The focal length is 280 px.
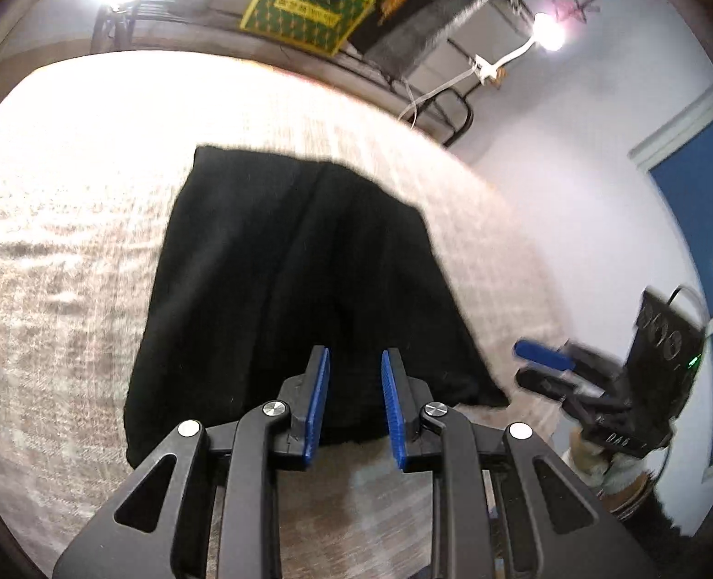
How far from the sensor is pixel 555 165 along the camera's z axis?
1065mm

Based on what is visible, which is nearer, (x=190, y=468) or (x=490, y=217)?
(x=190, y=468)

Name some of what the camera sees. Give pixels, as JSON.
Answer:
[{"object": "black garment", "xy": [289, 288]}, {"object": "desk", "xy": [79, 251]}]

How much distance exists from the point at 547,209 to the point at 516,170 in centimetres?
29.2

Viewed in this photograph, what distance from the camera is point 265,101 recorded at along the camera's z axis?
0.301m

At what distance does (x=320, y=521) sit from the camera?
6.09 inches

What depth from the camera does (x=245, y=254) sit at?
0.161 metres

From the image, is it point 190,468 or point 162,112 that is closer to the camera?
point 190,468

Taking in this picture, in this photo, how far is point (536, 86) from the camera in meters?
1.067

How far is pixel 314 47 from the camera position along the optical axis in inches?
26.40

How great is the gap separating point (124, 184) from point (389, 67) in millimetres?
831

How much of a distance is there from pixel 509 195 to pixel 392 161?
1210mm

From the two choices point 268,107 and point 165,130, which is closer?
point 165,130

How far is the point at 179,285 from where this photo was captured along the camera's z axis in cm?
13.2

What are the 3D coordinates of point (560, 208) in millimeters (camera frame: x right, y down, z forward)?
(985, -387, 1065)

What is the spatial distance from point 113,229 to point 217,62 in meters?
0.315

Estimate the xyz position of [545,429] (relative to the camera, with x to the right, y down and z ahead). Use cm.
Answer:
(32.6, 24.4, 36.5)

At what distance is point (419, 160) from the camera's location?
1.514 feet
